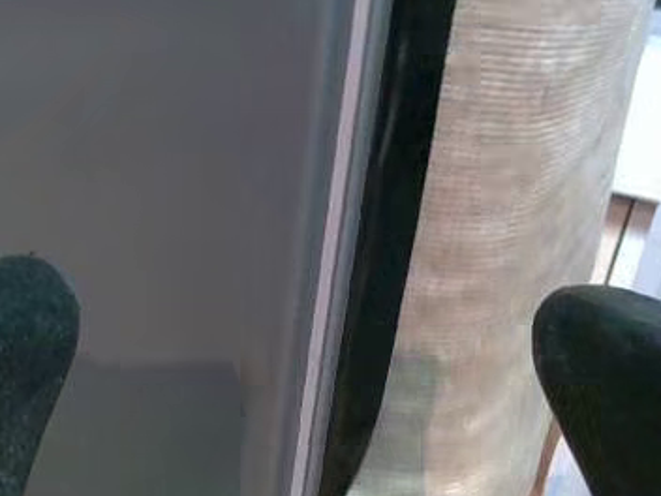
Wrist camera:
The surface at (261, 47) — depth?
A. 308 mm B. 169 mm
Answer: B. 169 mm
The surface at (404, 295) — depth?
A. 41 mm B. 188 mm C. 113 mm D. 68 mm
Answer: B. 188 mm
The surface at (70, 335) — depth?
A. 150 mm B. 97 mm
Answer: B. 97 mm
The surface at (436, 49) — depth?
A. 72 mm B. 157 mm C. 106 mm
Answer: B. 157 mm
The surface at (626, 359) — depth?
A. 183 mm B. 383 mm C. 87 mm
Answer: C. 87 mm
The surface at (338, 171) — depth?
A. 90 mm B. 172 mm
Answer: B. 172 mm
